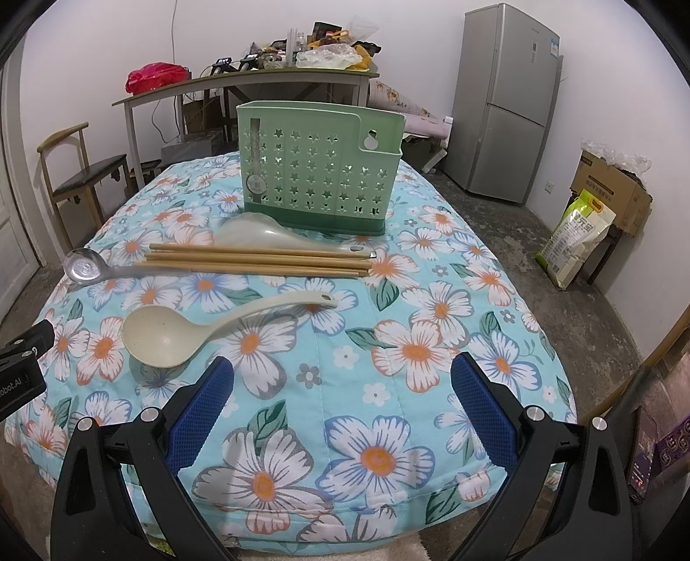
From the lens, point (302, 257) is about 26.2cm away.
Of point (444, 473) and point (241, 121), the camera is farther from point (241, 121).
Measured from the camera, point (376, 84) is 169.3cm away.
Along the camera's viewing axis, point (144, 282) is 21.6cm out.
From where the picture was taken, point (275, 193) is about 29.8cm away.
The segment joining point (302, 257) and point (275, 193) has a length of 9.6cm.
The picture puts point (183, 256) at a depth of 24.0cm.
